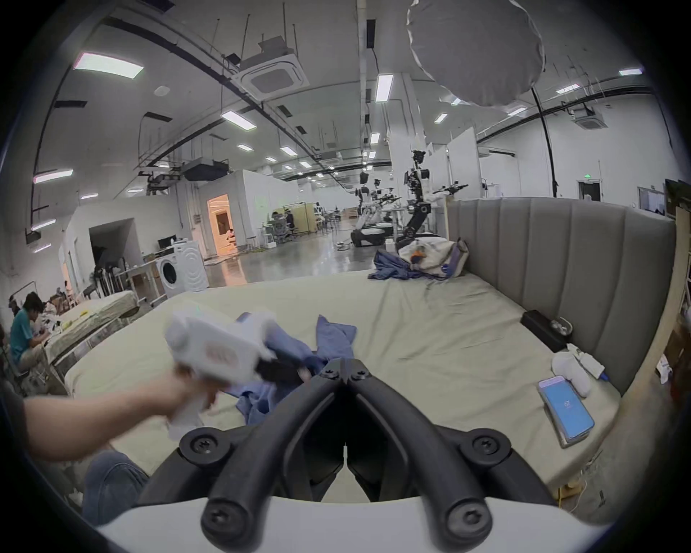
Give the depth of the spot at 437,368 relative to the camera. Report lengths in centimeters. 38.9 centimeters.
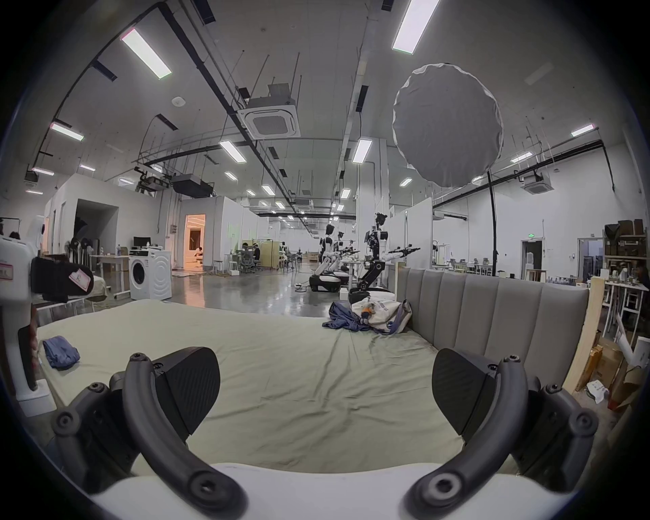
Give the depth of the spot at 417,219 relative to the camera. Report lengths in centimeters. 300.9 centimeters.
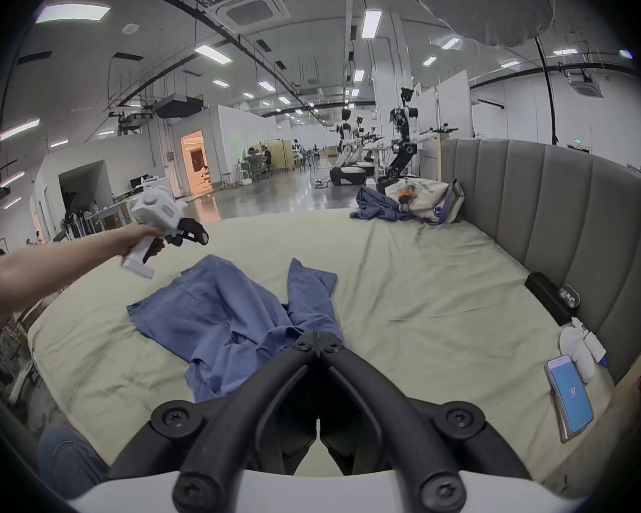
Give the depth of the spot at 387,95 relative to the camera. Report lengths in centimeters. 446.1 centimeters.
